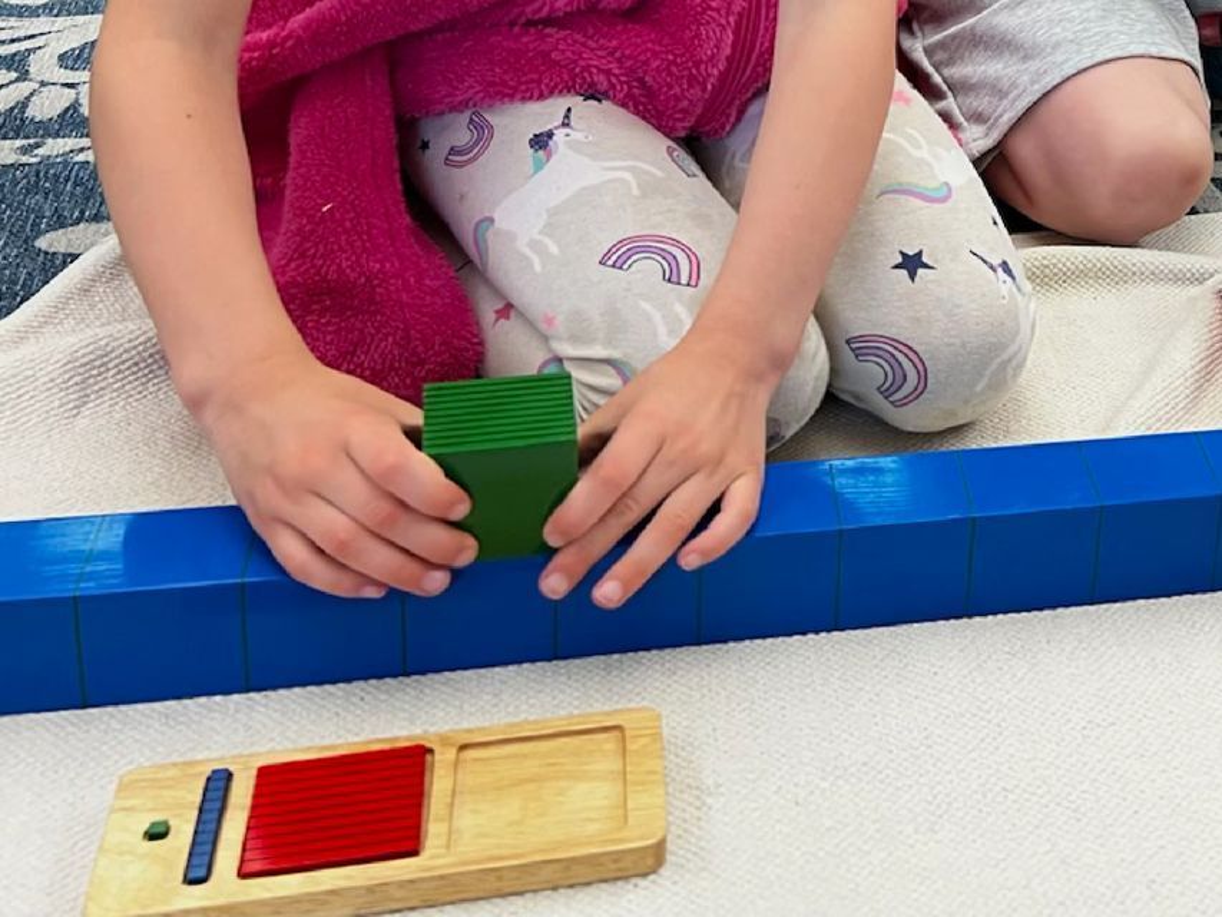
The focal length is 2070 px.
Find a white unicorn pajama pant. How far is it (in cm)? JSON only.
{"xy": [664, 239], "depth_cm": 78.0}
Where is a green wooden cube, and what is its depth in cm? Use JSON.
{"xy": [506, 453], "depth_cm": 61.8}
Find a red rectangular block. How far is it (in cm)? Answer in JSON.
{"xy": [335, 811], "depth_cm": 61.6}
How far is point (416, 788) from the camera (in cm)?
62.3
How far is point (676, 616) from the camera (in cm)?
68.8
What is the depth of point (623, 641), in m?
0.692
